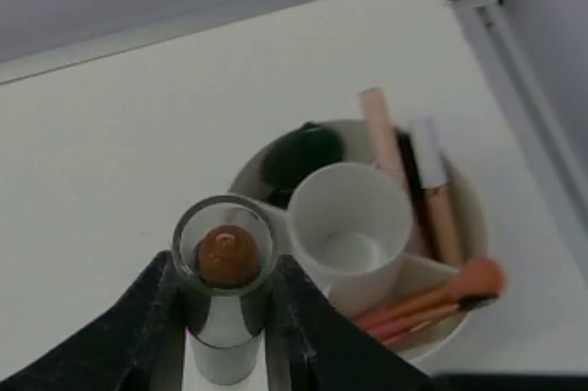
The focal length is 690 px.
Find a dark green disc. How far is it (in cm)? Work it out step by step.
Position in the image: (297, 157)
Edge pixels: (262, 178), (336, 133)
Span in pixels = √((336 - 262)² + (178 - 133)²) = 87 px
Actual span ≈ 5.1 cm
Depth = focal length × actual span / span in pixels = 690 × 5.1 / 87 = 40.4 cm
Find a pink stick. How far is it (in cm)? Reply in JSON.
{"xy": [381, 131], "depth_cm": 37.2}
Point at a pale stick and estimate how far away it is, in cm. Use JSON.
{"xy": [426, 166], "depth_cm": 37.8}
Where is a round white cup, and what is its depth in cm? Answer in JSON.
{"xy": [351, 224], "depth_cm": 37.2}
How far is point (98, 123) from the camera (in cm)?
53.8
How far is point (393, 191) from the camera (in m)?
0.351
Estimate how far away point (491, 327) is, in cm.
42.4
